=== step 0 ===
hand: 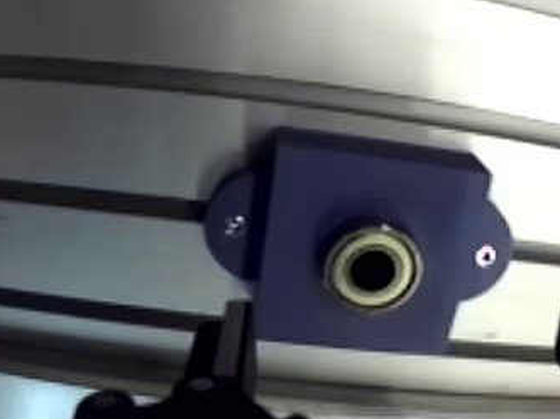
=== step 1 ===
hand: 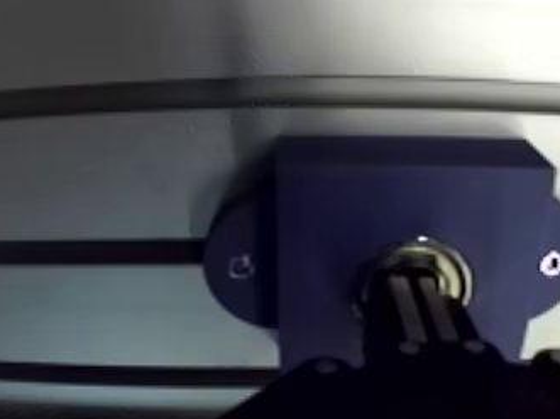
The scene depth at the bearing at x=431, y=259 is 0.171 m.
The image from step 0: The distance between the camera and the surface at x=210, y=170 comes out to 0.241 m.
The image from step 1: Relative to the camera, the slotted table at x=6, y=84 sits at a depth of 0.177 m.
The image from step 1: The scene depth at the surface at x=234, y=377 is 0.224 m.
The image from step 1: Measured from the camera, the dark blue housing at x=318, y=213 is 0.169 m away.
